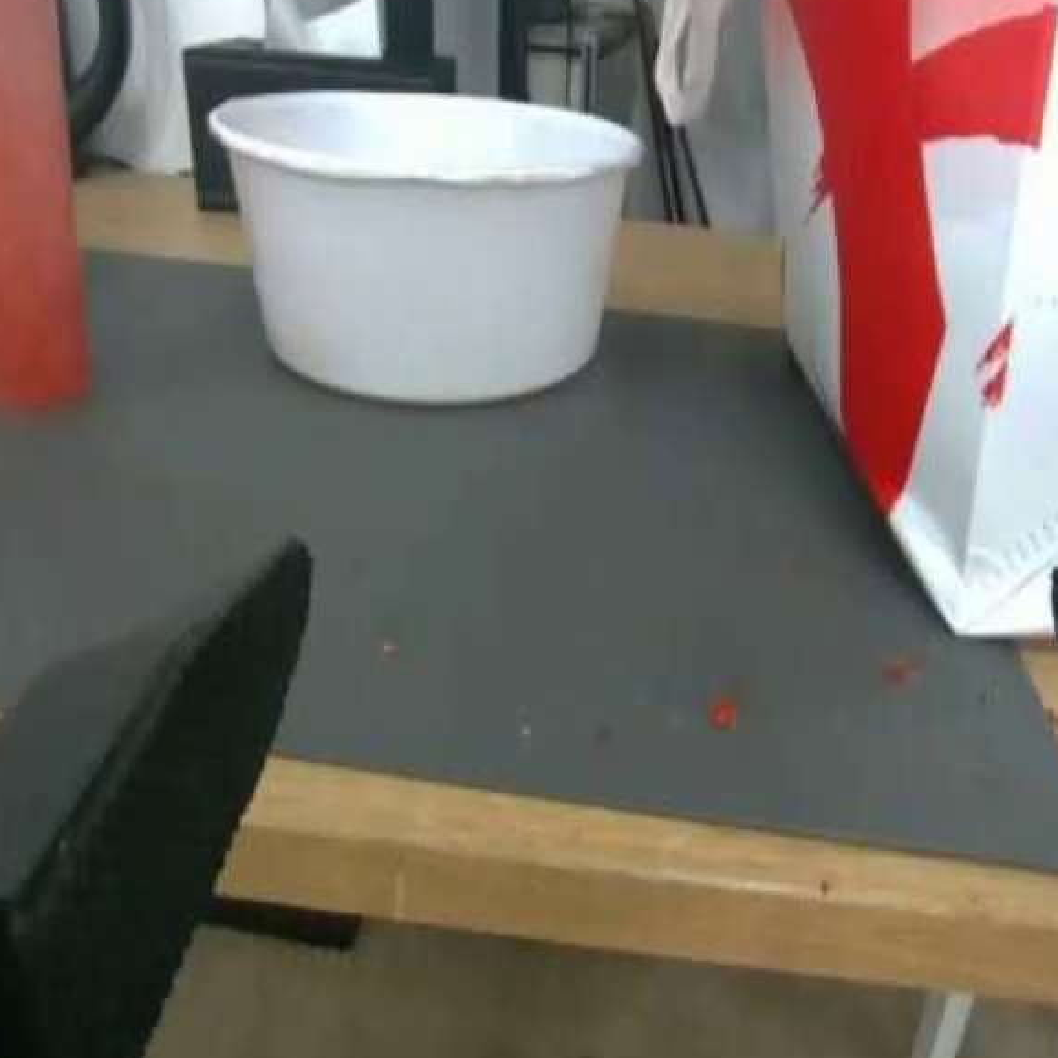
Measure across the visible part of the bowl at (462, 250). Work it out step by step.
Physical span ≈ 18.4 cm
Edges: (250, 239), (610, 259)
Span in pixels = √((610 − 250)² + (259 − 239)²) = 361 px
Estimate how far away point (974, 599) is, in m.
0.326
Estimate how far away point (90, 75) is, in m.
0.778
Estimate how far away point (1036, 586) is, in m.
0.322
